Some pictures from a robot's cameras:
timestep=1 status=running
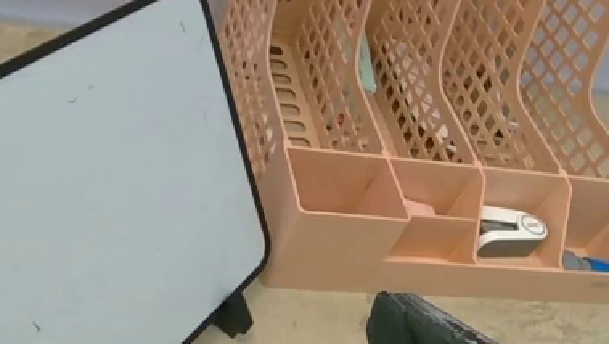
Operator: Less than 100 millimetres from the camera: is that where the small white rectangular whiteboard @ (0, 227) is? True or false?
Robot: False.
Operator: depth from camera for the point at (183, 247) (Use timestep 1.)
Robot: ~424 millimetres.
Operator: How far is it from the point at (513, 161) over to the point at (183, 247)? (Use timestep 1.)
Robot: ~369 millimetres.
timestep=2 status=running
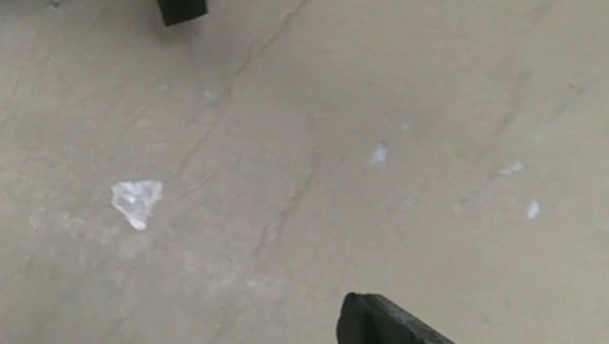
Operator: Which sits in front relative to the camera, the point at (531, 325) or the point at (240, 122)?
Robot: The point at (240, 122).
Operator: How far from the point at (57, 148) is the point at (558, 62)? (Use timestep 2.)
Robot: ~176 millimetres.
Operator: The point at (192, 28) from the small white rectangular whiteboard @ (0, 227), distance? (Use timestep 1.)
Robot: ~168 millimetres.
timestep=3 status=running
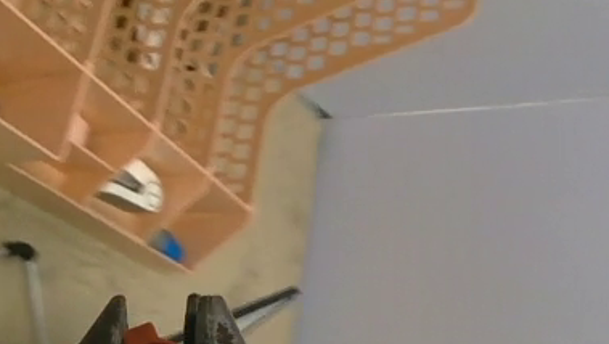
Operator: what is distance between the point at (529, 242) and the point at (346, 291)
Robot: ~242 millimetres.
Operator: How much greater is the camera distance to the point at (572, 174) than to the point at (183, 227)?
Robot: ~276 millimetres.
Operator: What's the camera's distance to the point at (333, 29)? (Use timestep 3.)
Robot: ~672 millimetres.
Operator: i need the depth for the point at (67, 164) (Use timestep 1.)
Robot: ~344 millimetres.
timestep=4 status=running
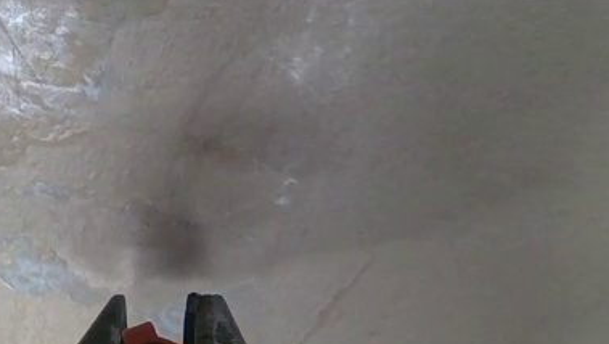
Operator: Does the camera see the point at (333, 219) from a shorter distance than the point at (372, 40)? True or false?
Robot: False.
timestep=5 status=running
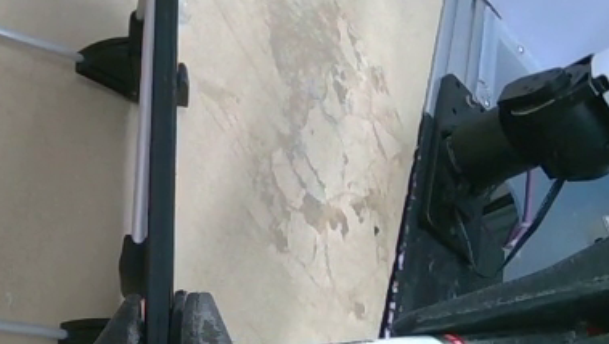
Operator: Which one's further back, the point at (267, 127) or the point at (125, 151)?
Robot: The point at (267, 127).
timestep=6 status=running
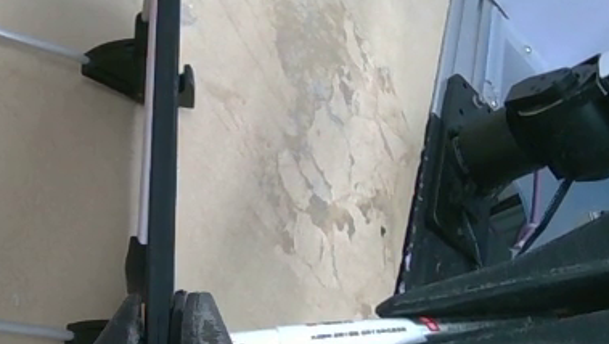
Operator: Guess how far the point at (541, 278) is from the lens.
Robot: ~206 millimetres.
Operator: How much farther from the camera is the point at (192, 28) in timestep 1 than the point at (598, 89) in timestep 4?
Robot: 273 millimetres.
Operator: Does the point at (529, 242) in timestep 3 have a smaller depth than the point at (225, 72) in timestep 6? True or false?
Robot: False.
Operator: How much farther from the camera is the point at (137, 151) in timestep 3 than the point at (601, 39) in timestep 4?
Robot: 352 millimetres.
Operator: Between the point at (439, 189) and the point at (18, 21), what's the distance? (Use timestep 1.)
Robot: ~420 millimetres.
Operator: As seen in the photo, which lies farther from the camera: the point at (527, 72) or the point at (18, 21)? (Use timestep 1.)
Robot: The point at (527, 72).
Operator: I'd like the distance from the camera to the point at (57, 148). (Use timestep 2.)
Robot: ~206 millimetres.
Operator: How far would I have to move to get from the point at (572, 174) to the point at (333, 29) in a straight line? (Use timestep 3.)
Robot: ~416 millimetres.
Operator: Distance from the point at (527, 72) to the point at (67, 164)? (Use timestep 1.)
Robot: ~549 millimetres.
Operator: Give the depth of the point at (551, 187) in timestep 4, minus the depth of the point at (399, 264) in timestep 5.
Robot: -389 millimetres.
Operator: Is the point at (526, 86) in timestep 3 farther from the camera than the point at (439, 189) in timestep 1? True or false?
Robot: True.
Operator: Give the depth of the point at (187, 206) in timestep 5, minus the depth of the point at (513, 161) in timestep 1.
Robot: -265 millimetres.
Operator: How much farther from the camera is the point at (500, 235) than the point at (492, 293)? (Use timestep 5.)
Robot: ~463 millimetres.
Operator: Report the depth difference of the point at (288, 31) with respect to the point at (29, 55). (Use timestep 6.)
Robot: ~184 millimetres.
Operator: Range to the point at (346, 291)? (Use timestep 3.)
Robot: ~961 millimetres.
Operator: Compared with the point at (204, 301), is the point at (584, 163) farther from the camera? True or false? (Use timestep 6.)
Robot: True.
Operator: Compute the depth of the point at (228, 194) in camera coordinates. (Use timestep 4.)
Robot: ~143 millimetres.
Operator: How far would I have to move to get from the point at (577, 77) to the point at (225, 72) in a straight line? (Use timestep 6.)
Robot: ~268 millimetres.
